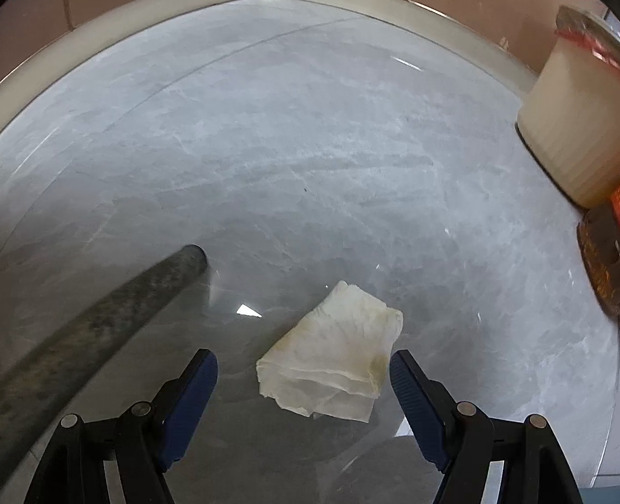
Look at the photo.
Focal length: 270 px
The estimated depth of the surface at (302, 178) from the camera is 19.3 centimeters.
In camera coordinates, the surface at (135, 127) has a depth of 19.9 centimeters.
The segment joining the surface at (288, 275) and the surface at (135, 127) has a length of 20.4 centimeters.
In this image, the depth of the surface at (508, 398) is roughly 14.6 centimeters.
The real-world distance between the surface at (302, 178) and the surface at (140, 184) is approximately 12.5 centimeters.
In this image, the depth of the surface at (288, 275) is roughly 16.4 centimeters.
The depth of the surface at (336, 206) is 18.7 centimeters.
